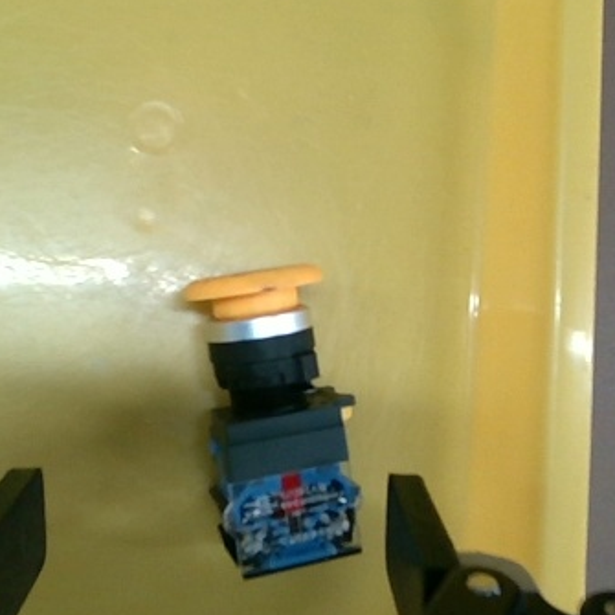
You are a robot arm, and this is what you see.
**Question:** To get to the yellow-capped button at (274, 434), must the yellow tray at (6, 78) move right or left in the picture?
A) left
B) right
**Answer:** B)

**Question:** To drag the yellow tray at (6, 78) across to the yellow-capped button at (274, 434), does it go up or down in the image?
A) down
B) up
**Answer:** A)

